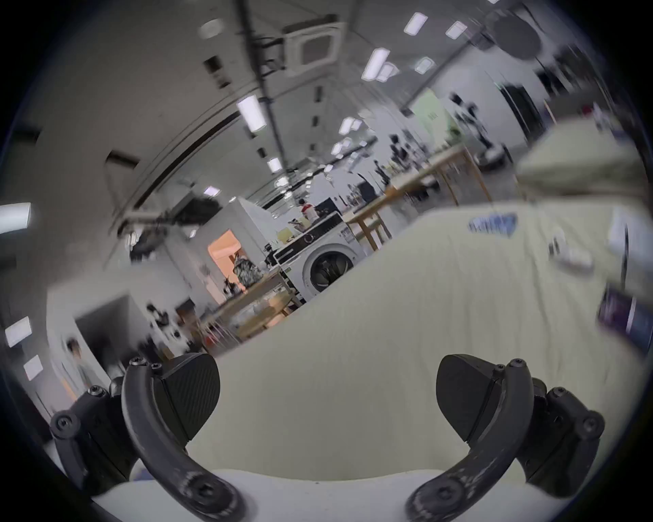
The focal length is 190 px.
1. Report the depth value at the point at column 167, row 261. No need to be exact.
16 feet
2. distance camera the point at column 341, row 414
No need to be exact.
1 foot
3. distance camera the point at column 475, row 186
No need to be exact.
8 feet
